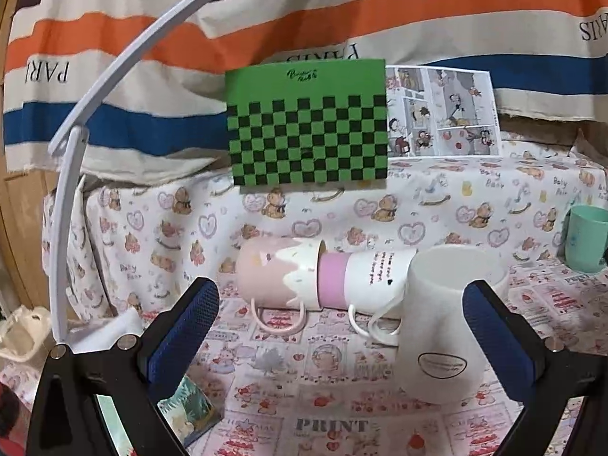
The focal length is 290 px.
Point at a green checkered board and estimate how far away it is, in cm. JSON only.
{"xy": [325, 125], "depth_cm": 29.0}
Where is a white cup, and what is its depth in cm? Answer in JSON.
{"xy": [440, 361], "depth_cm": 16.5}
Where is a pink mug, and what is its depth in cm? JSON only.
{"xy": [275, 270], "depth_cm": 27.8}
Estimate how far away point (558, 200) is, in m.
0.338
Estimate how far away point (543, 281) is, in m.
0.312
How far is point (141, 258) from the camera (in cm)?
35.5
